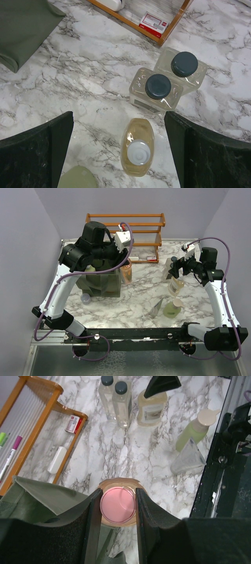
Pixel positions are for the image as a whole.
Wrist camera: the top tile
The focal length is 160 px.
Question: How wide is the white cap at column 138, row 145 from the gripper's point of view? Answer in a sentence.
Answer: Edge to edge, the white cap at column 138, row 145 spans 3.0cm.

